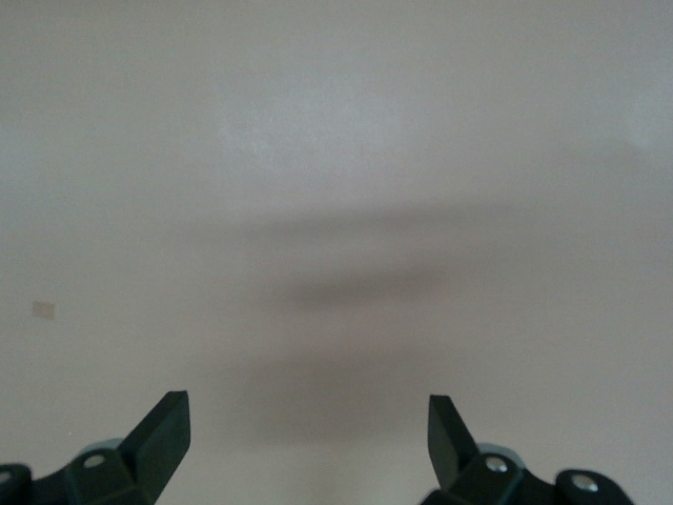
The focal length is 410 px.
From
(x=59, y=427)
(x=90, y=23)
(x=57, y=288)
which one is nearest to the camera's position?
(x=90, y=23)

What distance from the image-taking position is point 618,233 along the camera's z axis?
55.5 cm

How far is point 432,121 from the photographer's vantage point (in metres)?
0.521

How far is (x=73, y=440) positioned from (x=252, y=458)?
26.9 cm

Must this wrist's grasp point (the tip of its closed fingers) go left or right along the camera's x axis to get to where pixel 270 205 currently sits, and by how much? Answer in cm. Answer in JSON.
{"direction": "left", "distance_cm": 8.0}

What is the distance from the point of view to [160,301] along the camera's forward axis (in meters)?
0.562

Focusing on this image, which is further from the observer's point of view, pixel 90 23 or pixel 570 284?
pixel 570 284

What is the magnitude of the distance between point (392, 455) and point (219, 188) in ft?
1.530

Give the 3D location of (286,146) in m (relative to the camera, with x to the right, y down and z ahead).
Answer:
(-0.068, -0.138, 0.524)

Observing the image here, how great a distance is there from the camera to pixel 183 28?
1.620ft

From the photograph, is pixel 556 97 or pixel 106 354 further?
pixel 106 354

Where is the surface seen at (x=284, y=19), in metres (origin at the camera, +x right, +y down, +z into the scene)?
(-0.067, -0.287, 0.494)

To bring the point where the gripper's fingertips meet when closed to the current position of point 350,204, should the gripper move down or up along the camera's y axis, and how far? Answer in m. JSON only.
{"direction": "up", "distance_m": 0.125}

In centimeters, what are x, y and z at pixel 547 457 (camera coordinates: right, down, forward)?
(32.1, 31.3, 62.2)

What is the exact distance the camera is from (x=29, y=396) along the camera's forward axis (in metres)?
0.586

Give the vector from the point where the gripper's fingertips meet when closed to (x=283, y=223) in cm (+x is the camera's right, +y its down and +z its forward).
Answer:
(-6.4, -10.0, 38.0)

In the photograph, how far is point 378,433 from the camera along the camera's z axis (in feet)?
1.998

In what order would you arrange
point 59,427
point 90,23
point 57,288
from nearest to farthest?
1. point 90,23
2. point 57,288
3. point 59,427

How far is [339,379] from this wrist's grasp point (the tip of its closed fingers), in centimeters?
44.4

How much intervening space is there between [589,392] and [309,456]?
0.430 metres

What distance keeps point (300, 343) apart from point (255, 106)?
324 millimetres

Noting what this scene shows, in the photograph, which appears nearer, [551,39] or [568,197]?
[551,39]

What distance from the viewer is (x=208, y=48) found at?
0.499 meters

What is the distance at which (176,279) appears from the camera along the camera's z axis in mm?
556

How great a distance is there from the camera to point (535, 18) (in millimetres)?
499

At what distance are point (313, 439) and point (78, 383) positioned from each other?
353 mm

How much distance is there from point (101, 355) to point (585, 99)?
0.743 meters
